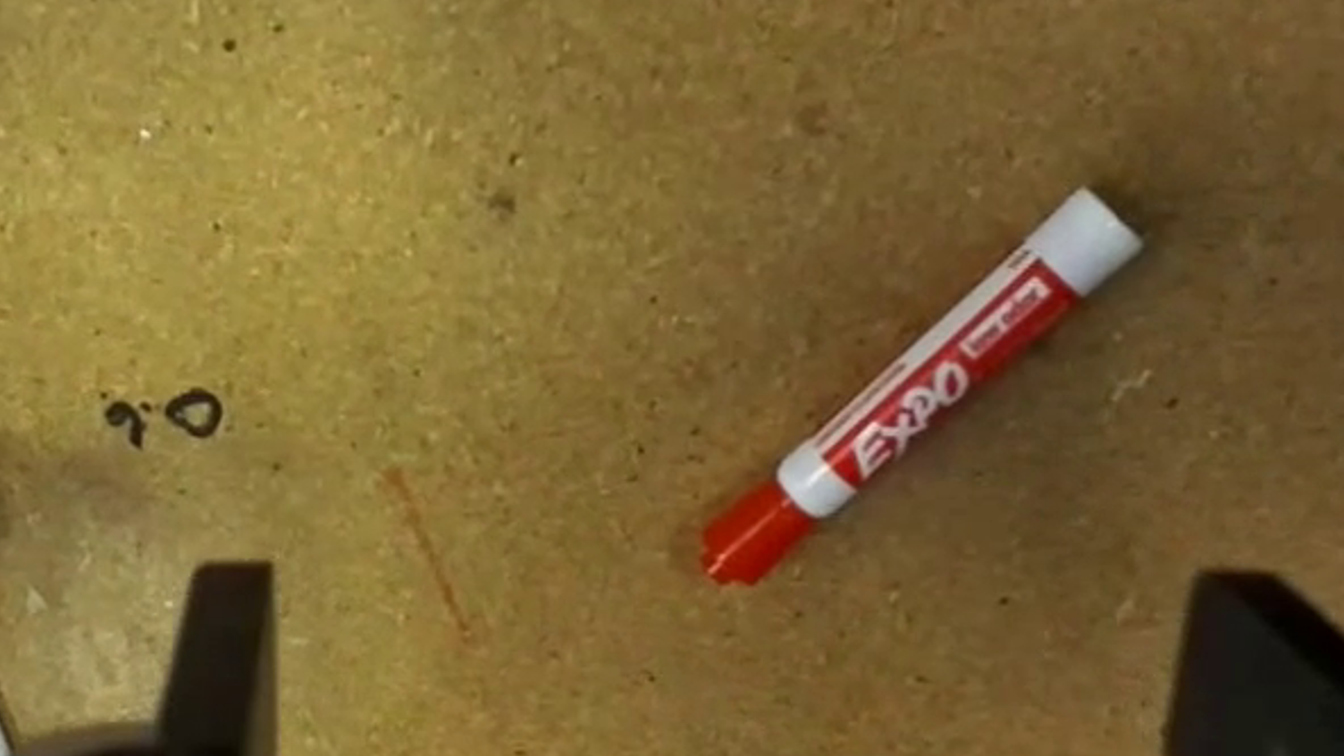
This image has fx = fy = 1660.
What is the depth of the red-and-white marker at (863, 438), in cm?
36.6
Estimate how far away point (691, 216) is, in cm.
38.0
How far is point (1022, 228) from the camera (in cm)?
37.2
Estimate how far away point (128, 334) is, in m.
0.41
